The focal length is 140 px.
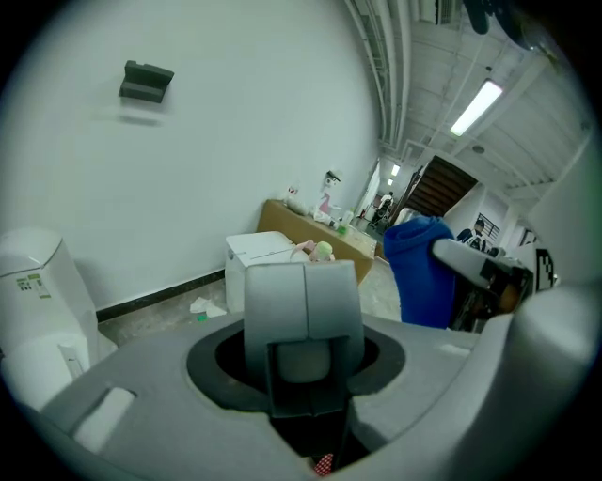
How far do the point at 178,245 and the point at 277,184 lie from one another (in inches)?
30.20

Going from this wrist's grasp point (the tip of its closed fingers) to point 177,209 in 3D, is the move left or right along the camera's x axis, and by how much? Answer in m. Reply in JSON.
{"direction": "left", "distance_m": 0.576}

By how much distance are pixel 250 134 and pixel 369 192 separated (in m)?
4.306

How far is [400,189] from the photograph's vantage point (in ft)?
12.923

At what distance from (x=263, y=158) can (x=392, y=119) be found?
262.5 cm

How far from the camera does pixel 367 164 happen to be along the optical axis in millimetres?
2743

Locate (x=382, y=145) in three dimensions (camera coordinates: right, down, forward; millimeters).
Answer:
(2097, -2292, 2808)

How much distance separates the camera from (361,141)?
190.5 centimetres

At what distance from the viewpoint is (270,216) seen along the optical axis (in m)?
0.994

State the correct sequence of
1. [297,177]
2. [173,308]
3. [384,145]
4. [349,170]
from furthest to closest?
[384,145] > [349,170] > [297,177] > [173,308]

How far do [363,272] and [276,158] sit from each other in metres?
0.899

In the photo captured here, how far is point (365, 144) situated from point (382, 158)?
2.043 m

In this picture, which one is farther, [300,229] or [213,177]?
[300,229]

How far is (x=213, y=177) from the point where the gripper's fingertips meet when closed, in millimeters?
761

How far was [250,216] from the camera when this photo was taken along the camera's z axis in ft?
3.205

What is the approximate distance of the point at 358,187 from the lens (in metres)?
3.090

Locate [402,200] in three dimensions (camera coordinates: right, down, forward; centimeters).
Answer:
(326.2, -117.1, 374.3)

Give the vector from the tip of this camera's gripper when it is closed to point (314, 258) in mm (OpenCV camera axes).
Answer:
(65, 32, 471)

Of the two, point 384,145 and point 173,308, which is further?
point 384,145

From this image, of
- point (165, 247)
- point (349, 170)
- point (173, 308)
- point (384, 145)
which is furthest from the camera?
point (384, 145)

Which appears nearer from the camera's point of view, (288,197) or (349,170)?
(288,197)

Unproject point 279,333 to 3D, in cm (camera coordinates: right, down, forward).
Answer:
(-0.8, 4.7, 6.2)

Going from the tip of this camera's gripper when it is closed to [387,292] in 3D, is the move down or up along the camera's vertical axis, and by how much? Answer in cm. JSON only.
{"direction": "down", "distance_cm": 70.5}

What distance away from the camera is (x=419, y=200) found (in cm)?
342.7

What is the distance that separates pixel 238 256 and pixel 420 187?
15.321ft

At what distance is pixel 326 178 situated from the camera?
160.3 centimetres

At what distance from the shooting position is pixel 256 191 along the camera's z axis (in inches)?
35.51
